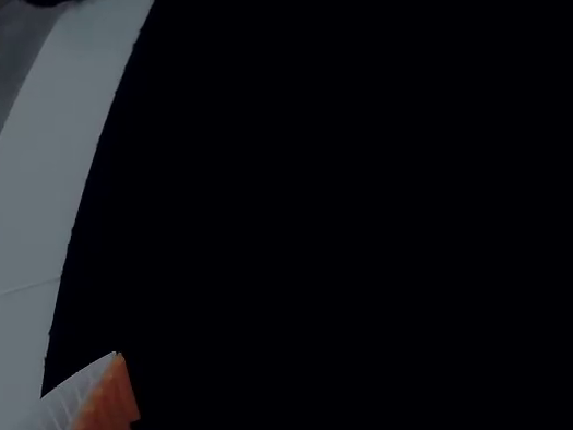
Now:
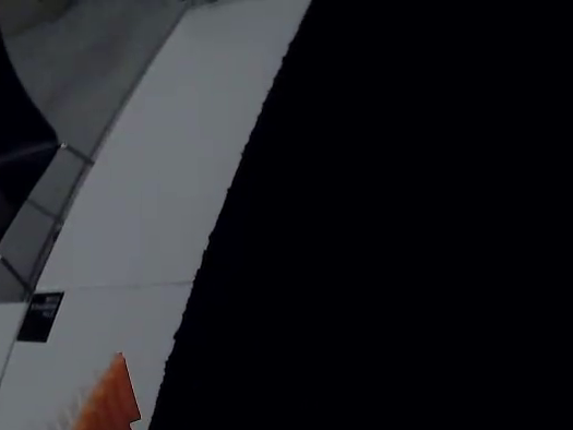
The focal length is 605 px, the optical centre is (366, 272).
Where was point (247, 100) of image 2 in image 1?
[104, 92]
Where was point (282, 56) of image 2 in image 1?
[135, 43]
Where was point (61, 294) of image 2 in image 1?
out of view
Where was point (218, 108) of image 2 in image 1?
[80, 105]
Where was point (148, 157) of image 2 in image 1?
[24, 165]
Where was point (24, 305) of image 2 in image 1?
out of view
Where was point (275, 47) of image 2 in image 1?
[130, 35]
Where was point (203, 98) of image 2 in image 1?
[68, 98]
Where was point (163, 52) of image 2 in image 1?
[36, 61]
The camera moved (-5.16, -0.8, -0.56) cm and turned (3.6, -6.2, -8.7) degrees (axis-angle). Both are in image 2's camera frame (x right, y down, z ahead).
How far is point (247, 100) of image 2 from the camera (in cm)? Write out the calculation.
In image 1: (104, 92)
Lens distortion: too large to triangulate
Depth ≈ 50.0 cm
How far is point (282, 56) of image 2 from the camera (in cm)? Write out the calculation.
In image 1: (135, 43)
Lens distortion: too large to triangulate
Depth ≈ 52.8 cm
